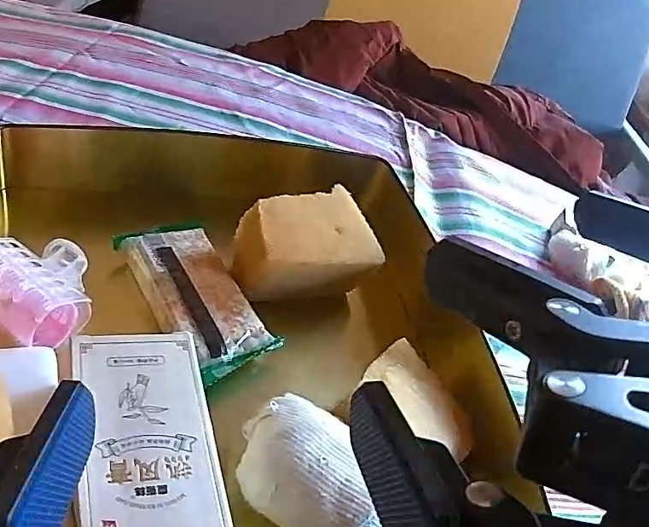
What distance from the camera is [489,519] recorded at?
0.078 m

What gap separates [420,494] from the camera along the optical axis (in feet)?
0.285

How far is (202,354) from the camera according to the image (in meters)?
0.247

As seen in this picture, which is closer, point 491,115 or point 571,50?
point 491,115

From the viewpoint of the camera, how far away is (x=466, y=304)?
0.127 m

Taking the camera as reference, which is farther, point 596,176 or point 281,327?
point 596,176

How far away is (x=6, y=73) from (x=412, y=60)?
0.528 metres

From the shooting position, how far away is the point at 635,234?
6.68 inches

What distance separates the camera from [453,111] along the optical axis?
657 millimetres

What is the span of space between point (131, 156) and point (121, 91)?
153mm

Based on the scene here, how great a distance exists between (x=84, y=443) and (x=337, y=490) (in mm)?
113

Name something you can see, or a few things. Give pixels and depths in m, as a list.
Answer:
- pink hair roller [16,290]: 0.215 m
- green-edged snack packet [199,298]: 0.269 m
- rolled white sock [306,473]: 0.192 m
- white printed box [153,465]: 0.164 m
- gold metal tray [29,200]: 0.303 m

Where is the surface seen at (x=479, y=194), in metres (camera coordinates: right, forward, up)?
(0.157, 0.509, 0.068)

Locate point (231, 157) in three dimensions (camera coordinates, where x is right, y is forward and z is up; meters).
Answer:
(-0.062, 0.344, 0.072)

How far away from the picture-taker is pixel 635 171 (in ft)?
4.459

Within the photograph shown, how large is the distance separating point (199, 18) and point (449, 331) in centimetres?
91.2

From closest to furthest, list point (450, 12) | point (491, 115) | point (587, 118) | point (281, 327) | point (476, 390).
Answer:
point (476, 390) < point (281, 327) < point (491, 115) < point (450, 12) < point (587, 118)

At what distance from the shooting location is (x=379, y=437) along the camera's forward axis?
107mm
